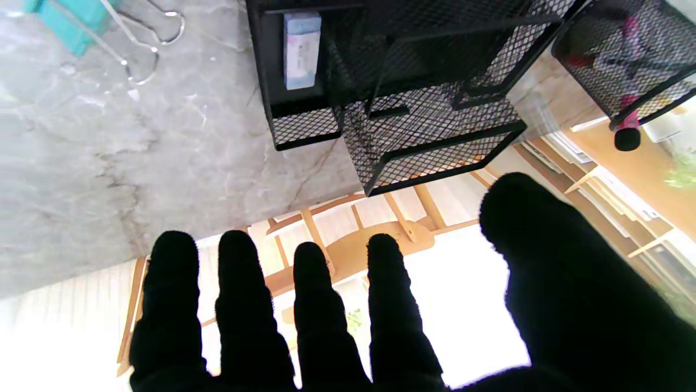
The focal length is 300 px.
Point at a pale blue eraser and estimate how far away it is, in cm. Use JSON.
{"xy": [303, 22], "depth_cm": 16.9}
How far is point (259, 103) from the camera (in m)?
0.228
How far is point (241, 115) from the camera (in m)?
0.232
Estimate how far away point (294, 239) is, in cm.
41.8
